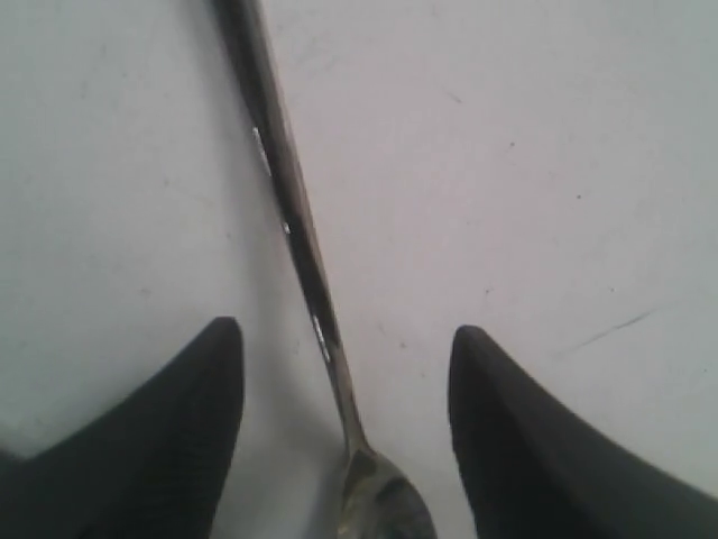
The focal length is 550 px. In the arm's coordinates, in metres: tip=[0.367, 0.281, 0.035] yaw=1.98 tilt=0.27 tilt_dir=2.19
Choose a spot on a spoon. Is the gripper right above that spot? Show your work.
Spoon: at (298, 240)
Spot straight below the gripper: (326, 334)
Gap right in the image ≈ -0.007 m
Gap up in the image ≈ 0.026 m
Image right, in the arm's axes = (cos(yaw), sin(yaw)) = (cos(1.98), sin(1.98)) = (-0.398, 0.917)
Image up, in the arm's axes = (-sin(yaw), cos(yaw)) = (-0.917, -0.398)
Move = gap right * image right + gap up * image up = -0.007 * (-0.398, 0.917) + 0.026 * (-0.917, -0.398) = (-0.021, -0.017) m
New position = tip + move = (0.367, 0.281) + (-0.021, -0.017) = (0.346, 0.264) m
Length of the move = sqrt((-0.021)^2 + (-0.017)^2) = 0.027 m
Lined up (within 0.02 m)? 0.027 >= 0.02, so no
